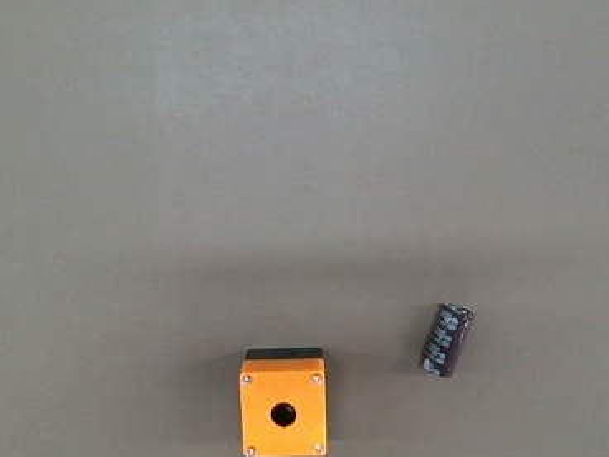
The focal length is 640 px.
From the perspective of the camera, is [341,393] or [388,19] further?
[341,393]

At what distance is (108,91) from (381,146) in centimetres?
24.1

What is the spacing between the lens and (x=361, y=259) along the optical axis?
578 mm

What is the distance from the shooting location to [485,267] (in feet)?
1.898

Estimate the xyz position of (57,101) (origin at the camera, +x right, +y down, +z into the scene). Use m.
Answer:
(-0.215, -0.110, 0.558)

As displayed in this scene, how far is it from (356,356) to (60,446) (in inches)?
11.83

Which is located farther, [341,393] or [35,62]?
[341,393]

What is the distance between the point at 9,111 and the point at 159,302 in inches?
8.35

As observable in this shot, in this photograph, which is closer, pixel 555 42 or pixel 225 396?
pixel 555 42

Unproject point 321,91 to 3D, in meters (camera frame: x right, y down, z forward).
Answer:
(0.015, -0.116, 0.557)

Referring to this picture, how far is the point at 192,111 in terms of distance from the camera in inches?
22.02

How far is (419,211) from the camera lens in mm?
571

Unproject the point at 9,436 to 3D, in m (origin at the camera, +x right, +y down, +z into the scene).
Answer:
(-0.287, 0.202, 0.604)

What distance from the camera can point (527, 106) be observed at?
21.97 inches

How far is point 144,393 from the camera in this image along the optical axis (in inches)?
23.51

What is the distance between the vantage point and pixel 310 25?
0.549 metres

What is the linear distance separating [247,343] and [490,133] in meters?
0.287

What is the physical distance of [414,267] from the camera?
57.9 centimetres

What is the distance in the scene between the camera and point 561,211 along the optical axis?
571mm

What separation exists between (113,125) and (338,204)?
0.208 m

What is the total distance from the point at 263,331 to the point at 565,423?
0.981 ft
